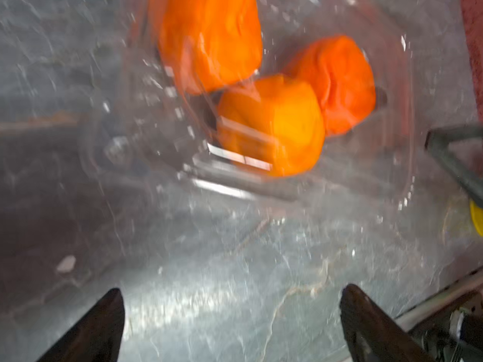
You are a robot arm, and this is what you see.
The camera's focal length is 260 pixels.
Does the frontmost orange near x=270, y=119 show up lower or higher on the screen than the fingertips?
higher
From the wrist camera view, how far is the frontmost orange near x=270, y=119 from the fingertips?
about 10 centimetres
